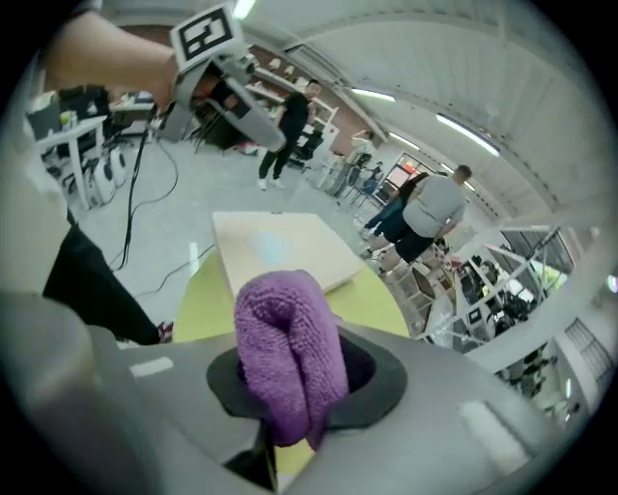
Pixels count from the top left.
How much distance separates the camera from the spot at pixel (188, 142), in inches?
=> Around 87.2 in
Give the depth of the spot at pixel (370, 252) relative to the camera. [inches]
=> Around 78.8 in
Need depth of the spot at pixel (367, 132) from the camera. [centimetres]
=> Around 246.9 cm
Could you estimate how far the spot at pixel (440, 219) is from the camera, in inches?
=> Around 47.8 in
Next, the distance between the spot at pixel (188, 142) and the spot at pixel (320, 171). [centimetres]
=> Around 377.3 cm
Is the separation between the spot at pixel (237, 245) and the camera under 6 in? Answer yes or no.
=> No
